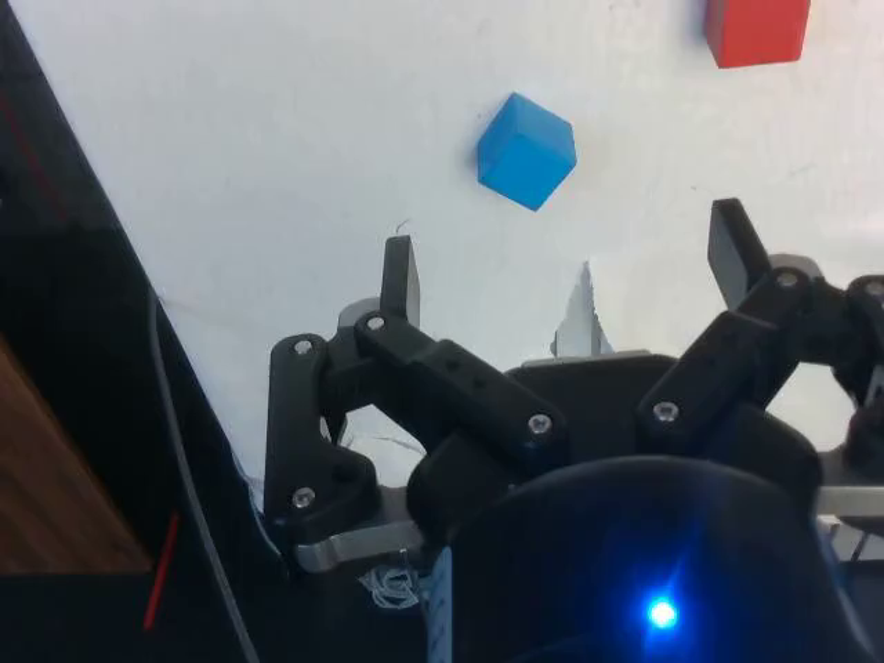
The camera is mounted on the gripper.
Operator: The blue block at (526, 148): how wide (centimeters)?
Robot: 6.6 centimeters.
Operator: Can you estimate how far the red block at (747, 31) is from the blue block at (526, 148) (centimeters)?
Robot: 14.7 centimeters.
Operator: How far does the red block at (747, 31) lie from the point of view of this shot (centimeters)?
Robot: 49.4 centimeters.
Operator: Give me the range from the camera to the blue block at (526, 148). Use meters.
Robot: 0.557 meters.
